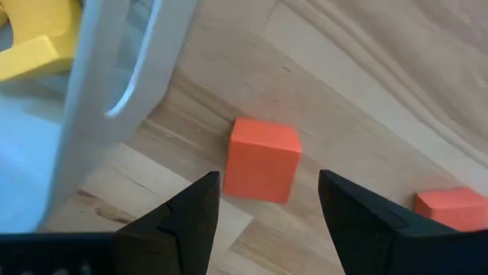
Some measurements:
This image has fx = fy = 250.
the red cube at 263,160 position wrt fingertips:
0.4cm left, 0.9cm up, 0.2cm forward
